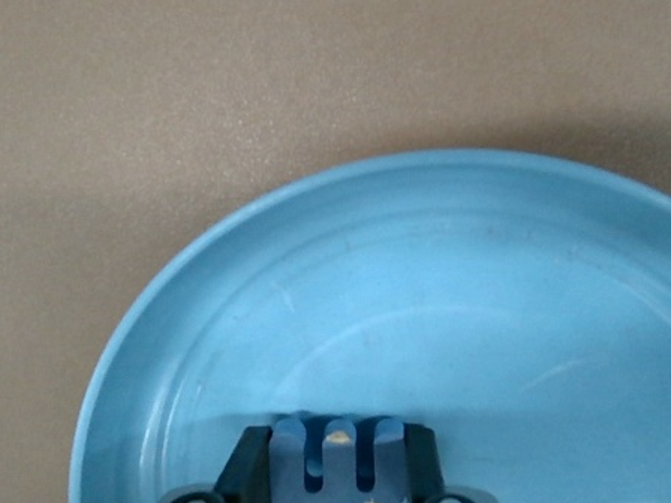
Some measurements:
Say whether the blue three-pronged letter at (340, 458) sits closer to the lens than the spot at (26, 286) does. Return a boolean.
True
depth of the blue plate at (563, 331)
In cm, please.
~14.6 cm
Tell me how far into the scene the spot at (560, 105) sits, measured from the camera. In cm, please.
~14.3 cm
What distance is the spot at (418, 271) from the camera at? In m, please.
~0.150 m
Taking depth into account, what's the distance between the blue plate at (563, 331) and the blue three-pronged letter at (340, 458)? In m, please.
~0.066 m
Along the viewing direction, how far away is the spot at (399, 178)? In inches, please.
~5.1 in
